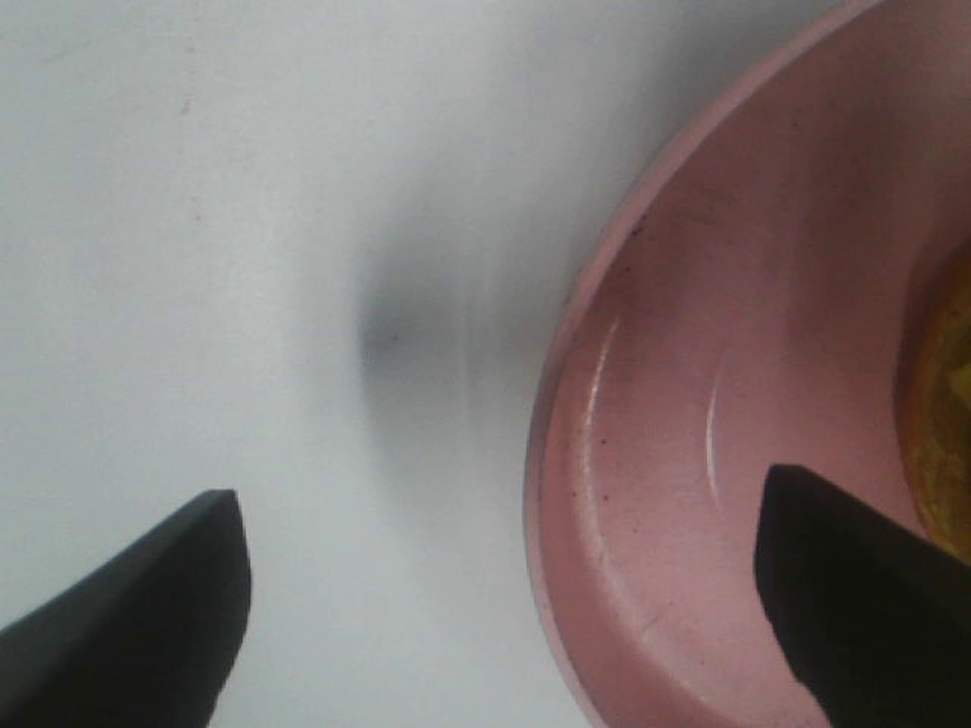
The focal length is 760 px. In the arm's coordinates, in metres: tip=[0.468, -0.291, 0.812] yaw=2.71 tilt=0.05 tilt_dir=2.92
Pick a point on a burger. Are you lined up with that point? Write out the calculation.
Burger: at (947, 404)
Going straight down, the gripper lands at: (469, 391)
Offset right in the picture: about 0.099 m
Offset up in the picture: about 0.004 m
Picture right, in the arm's axes = (cos(yaw), sin(yaw)) = (cos(2.71), sin(2.71)) = (-0.908, 0.418)
Picture up, in the arm's axes = (-sin(yaw), cos(yaw)) = (-0.418, -0.908)
Move = offset right * picture right + offset up * picture up = 0.099 * (-0.908, 0.418) + 0.004 * (-0.418, -0.908) = (-0.092, 0.038) m
Goal = tip + move = (0.468, -0.291) + (-0.092, 0.038) = (0.376, -0.253) m
Length of the move = sqrt((-0.092)^2 + 0.038^2) = 0.100 m
Lined up (within 0.02 m)? 0.100 >= 0.02, so no
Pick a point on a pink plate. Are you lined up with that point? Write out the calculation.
Pink plate: at (683, 455)
Going straight down, the gripper lands at: (469, 391)
Offset right in the picture: about 0.048 m
Offset up in the picture: about -0.013 m
Picture right, in the arm's axes = (cos(yaw), sin(yaw)) = (cos(2.71), sin(2.71)) = (-0.908, 0.418)
Picture up, in the arm's axes = (-sin(yaw), cos(yaw)) = (-0.418, -0.908)
Move = offset right * picture right + offset up * picture up = 0.048 * (-0.908, 0.418) + (-0.013) * (-0.418, -0.908) = (-0.038, 0.032) m
Goal = tip + move = (0.468, -0.291) + (-0.038, 0.032) = (0.430, -0.259) m
Length of the move = sqrt((-0.038)^2 + 0.032^2) = 0.050 m
Lined up (within 0.02 m)? 0.050 >= 0.02, so no
